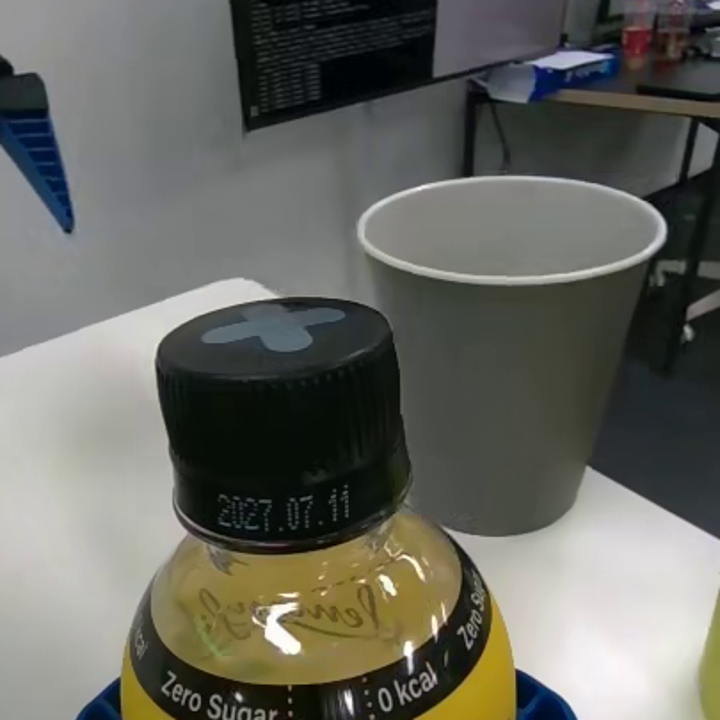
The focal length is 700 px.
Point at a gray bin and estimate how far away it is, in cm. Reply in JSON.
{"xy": [509, 328], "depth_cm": 43.0}
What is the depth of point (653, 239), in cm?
45.3
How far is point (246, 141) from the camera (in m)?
1.87
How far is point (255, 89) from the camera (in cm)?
146.3
